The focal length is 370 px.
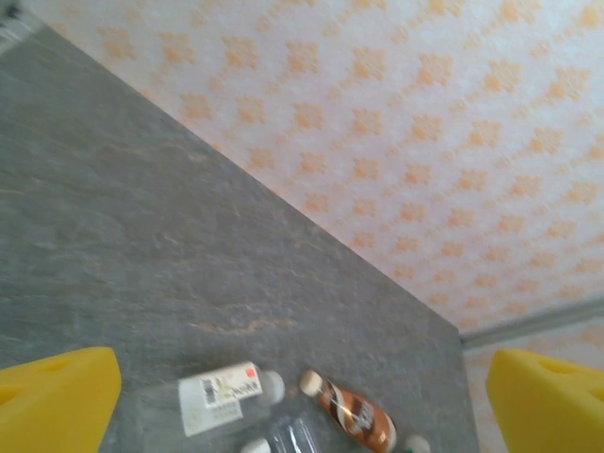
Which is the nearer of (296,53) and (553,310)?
(296,53)

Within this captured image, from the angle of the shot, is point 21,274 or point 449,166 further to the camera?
point 449,166

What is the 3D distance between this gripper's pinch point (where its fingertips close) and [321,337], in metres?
0.560

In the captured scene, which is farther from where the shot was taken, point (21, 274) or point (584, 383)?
point (21, 274)

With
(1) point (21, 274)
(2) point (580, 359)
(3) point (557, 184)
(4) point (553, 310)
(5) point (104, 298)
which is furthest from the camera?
(4) point (553, 310)

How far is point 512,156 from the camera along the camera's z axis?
2.003 feet

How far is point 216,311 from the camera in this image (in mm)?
512

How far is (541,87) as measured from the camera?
52.4cm

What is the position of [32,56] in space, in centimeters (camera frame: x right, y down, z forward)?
(-35.4, -22.9, 49.2)

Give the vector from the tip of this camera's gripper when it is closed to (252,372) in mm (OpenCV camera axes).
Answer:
(-56, 143, 360)

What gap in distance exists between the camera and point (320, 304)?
0.667 metres

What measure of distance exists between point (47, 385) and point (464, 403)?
3.214 ft

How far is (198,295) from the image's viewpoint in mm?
504

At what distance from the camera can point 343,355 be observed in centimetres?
64.8

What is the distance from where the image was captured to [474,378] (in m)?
0.965

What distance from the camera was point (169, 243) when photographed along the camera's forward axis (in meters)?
0.509

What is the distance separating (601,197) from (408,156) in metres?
0.349

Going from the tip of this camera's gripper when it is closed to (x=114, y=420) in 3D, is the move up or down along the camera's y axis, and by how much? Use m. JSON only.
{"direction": "down", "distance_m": 0.161}

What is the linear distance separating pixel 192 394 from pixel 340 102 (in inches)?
17.94

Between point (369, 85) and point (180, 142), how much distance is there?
31.4 cm

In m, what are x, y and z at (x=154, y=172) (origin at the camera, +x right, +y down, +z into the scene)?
(-0.211, -0.081, 0.546)

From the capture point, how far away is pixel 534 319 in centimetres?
91.2

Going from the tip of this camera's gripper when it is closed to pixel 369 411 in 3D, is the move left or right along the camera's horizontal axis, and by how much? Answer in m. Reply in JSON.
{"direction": "right", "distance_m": 0.106}

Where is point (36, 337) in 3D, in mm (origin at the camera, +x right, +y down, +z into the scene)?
(-255, 108, 359)

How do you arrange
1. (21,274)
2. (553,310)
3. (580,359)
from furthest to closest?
(553,310)
(580,359)
(21,274)

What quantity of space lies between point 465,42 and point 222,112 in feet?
1.242

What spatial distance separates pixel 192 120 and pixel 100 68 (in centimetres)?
15.3
